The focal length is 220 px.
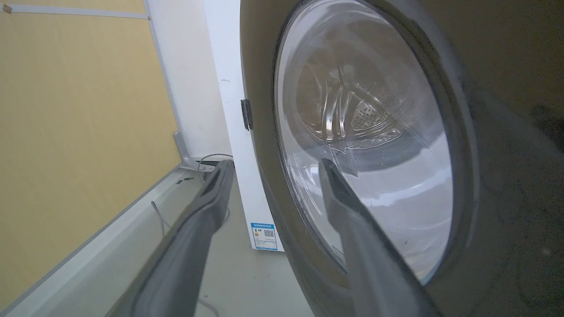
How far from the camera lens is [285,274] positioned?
0.612 metres

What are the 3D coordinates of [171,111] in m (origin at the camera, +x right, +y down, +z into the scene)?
(-0.539, -0.207, 1.065)

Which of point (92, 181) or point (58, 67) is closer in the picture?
point (58, 67)

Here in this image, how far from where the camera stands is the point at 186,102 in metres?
1.067

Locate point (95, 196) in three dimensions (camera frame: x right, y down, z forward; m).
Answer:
(-0.645, 0.153, 0.732)

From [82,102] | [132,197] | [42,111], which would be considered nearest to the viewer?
[42,111]

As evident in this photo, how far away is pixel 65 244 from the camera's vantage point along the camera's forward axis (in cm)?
64.6

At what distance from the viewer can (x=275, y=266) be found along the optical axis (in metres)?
0.640

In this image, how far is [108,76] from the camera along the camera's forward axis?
74.6 centimetres

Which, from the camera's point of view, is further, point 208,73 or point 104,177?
point 208,73

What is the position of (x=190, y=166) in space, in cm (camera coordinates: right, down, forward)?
(-48.6, 7.4, 116.3)

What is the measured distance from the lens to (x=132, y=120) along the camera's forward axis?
860 mm

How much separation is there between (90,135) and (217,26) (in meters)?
0.634

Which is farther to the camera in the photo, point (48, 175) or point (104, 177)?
point (104, 177)

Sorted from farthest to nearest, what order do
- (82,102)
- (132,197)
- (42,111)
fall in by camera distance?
(132,197), (82,102), (42,111)

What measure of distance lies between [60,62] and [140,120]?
0.329 meters

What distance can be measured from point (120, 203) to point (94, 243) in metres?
0.159

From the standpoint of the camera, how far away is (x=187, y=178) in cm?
116.3

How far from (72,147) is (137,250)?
0.408 m

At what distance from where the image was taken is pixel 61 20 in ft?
1.911

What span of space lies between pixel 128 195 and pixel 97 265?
10.26 inches

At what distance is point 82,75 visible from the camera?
2.160 feet

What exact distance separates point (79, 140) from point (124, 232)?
15.63 inches
